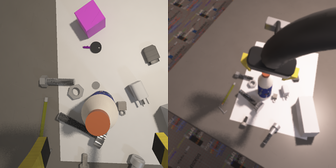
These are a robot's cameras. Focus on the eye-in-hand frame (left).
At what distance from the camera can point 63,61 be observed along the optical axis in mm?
341

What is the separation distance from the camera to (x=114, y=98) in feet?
1.057

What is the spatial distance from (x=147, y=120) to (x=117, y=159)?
0.118 metres

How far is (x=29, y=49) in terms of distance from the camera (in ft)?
1.163

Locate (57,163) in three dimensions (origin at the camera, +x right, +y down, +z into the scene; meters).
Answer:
(-0.067, 0.204, 0.348)

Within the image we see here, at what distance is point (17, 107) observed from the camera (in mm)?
363

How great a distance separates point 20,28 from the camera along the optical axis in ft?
1.173

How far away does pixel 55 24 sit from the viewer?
34.2 cm

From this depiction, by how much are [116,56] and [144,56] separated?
6.3cm

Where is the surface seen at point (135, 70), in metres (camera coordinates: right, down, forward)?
(0.121, -0.032, 0.313)

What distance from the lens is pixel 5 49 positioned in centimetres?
36.5

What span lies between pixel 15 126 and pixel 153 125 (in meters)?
0.347

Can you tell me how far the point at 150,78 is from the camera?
0.308 metres

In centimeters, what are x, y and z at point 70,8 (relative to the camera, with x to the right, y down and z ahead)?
(-3.3, -18.7, 33.5)

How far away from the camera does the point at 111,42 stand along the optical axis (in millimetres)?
321
